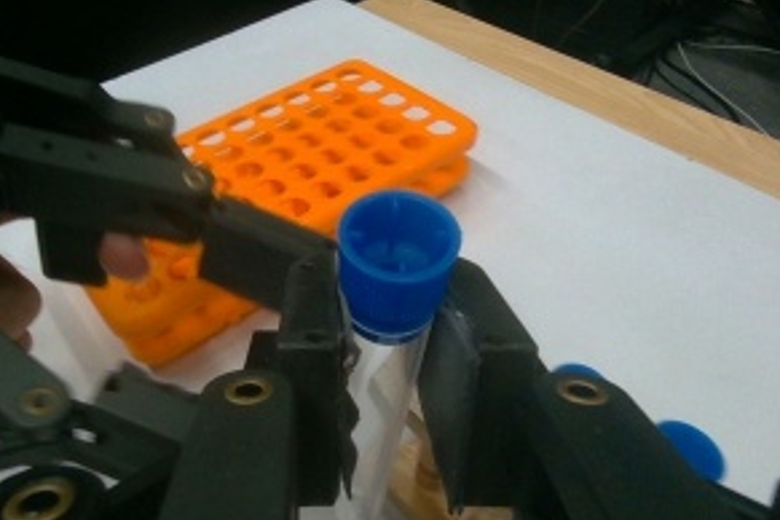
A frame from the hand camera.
**Depth reading at the blue cap at (400, 237)?
[1] 0.044 m
[2] 0.070 m
[3] 0.028 m**
[2] 0.070 m

**narrower than 0.03 m, the blue cap at (400, 237)?
[1] Yes
[2] No**
[1] Yes

**Next, the distance between the orange rack at (347, 135) and the blue cap at (400, 237).
[1] 0.489 m
[2] 0.801 m
[3] 0.298 m**
[3] 0.298 m

